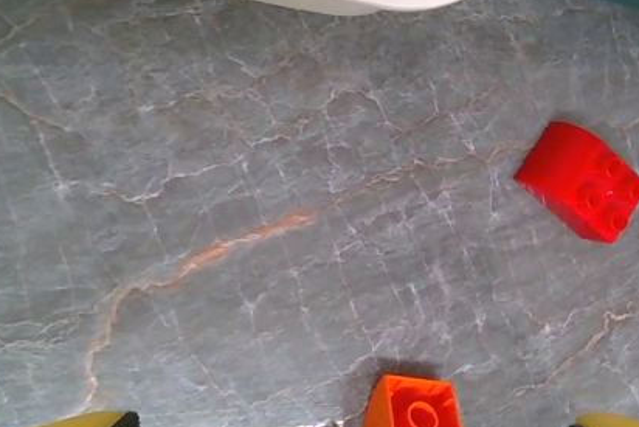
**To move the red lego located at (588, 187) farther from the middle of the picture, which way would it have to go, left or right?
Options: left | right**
right

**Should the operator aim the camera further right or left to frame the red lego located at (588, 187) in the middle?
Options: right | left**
right

